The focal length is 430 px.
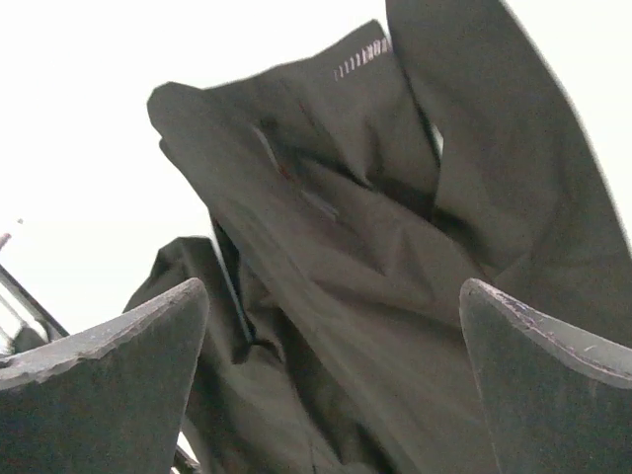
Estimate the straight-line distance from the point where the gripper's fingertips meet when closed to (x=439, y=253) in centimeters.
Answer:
25.8

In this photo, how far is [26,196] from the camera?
0.73m

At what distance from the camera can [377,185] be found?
18.21 inches

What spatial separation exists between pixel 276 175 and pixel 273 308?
0.15 meters

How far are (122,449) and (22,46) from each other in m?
0.72

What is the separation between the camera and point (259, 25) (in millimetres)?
636

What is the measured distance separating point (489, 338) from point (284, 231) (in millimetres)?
299

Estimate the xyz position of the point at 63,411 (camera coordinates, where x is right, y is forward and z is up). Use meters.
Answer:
(-0.042, 0.073, -0.029)

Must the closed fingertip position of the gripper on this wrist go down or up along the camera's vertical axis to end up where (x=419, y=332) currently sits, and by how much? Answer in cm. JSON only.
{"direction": "down", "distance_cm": 6.4}

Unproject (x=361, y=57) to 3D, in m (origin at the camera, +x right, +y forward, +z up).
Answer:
(0.059, 0.536, 0.227)

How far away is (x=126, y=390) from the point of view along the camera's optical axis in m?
0.09

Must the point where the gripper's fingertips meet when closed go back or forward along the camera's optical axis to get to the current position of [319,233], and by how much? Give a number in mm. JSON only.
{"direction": "forward", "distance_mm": 252}

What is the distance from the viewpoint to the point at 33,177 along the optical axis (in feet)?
2.35

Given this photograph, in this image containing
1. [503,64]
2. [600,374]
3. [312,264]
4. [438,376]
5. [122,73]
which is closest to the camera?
[600,374]

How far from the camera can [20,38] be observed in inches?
24.10

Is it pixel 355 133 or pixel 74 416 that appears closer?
pixel 74 416

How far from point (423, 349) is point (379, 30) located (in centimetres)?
41.6

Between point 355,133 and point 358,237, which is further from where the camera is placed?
point 355,133

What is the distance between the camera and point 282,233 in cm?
40.4

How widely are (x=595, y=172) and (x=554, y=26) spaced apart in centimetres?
20.2

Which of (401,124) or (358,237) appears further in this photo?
(401,124)

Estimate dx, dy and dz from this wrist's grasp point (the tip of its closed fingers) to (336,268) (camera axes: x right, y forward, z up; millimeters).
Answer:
(13, 235, -10)

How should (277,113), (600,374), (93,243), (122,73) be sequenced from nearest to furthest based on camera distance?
(600,374) → (277,113) → (93,243) → (122,73)

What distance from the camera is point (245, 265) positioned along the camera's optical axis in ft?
1.63

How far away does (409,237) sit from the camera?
395 millimetres

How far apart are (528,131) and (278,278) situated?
0.983ft

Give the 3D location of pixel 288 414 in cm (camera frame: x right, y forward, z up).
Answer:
(-2.5, 40.4, -16.8)
